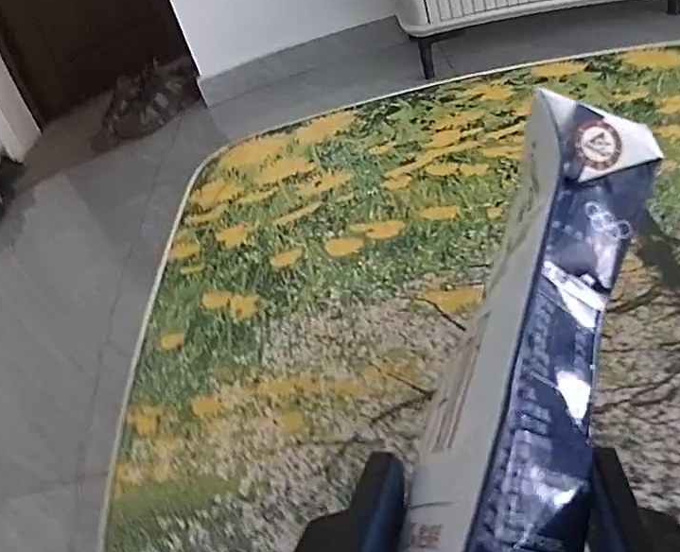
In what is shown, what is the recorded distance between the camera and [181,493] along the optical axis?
17.9cm

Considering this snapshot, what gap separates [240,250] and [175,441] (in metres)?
0.10

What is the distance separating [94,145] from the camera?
5.865ft

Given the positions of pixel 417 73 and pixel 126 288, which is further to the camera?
pixel 417 73

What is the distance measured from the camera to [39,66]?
2.12 metres

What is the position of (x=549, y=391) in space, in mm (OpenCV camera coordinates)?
(37, 21, 97)

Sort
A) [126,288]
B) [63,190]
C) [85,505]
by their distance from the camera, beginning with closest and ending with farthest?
1. [85,505]
2. [126,288]
3. [63,190]

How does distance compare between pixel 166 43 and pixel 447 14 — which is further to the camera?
pixel 166 43

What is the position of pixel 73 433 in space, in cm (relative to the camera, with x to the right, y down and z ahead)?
(-48.4, 25.8, 92.2)

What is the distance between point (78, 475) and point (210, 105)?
1169 mm

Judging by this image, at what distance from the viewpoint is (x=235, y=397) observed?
20.0 centimetres

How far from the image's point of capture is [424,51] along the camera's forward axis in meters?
1.32

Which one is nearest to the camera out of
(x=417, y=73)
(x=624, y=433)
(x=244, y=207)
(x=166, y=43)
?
(x=624, y=433)

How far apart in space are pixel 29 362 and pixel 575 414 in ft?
4.15

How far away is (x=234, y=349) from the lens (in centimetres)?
21.8

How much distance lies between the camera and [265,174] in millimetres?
304

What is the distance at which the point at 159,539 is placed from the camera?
0.553 ft

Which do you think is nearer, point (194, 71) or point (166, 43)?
point (194, 71)

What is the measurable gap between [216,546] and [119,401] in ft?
2.80

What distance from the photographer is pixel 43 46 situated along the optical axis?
6.775ft

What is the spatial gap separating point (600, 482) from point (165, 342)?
187 mm

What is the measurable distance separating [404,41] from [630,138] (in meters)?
1.57

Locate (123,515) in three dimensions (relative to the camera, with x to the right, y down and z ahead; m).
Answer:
(-0.079, 0.079, 0.180)
